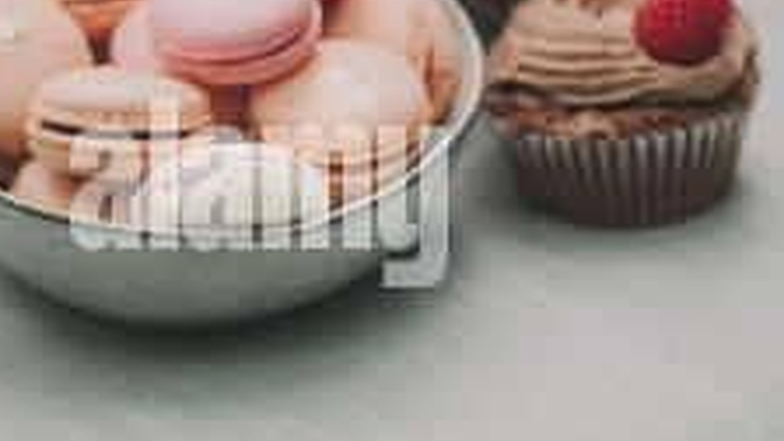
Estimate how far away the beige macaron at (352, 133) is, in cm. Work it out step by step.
Edge pixels: (300, 158), (402, 57)
Real size ≈ 4.6 cm
Size in pixels = √((402 − 300)² + (158 − 57)²) = 144 px
Focal length ≈ 1880 px
Distance = focal length × real size ÷ size in pixels = 1880 × 4.6 ÷ 144 = 60.1 cm
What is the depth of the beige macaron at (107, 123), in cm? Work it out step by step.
Edge pixels: (26, 121), (209, 126)
Real size ≈ 5.8 cm
Size in pixels = √((209 − 26)² + (126 − 121)²) = 183 px
Distance = focal length × real size ÷ size in pixels = 1880 × 5.8 ÷ 183 = 59.6 cm
